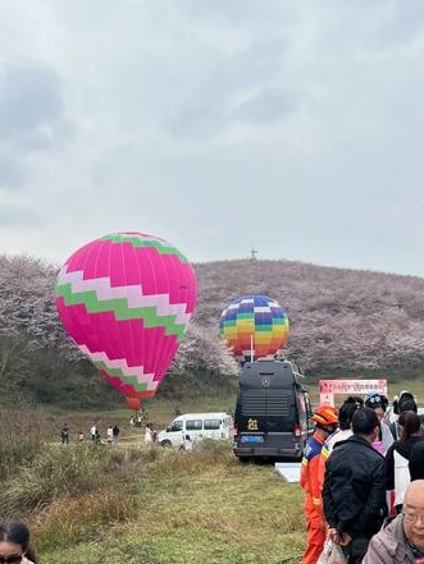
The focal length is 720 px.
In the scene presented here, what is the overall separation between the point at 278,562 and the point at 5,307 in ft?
118

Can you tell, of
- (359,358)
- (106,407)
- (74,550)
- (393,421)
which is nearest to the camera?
(74,550)

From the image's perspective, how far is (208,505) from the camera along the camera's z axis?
11781 mm

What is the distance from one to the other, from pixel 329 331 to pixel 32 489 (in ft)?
150

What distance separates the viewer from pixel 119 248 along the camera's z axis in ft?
69.3

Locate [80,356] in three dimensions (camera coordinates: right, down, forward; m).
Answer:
(-7.20, 4.07, 39.97)

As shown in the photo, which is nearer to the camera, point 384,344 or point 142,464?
point 142,464

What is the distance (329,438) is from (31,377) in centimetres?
3390

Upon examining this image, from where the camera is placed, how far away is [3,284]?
4343cm

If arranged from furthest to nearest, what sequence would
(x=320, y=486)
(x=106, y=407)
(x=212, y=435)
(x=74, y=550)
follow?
(x=106, y=407)
(x=212, y=435)
(x=74, y=550)
(x=320, y=486)

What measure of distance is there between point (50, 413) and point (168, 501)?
78.0 feet

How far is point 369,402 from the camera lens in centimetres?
920

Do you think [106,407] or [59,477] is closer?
[59,477]

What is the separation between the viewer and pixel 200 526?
1015cm

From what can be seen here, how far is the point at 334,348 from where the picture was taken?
2187 inches

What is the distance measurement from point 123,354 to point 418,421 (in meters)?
16.0

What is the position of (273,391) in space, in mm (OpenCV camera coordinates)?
(1560, 2789, 18187)

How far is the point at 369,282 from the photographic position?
68752 millimetres

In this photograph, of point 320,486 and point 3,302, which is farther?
point 3,302

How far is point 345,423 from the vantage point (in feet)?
22.5

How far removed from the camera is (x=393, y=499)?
520cm

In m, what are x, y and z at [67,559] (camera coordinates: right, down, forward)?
(-1.81, 3.49, 9.23)

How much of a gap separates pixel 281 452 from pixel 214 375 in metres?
26.8
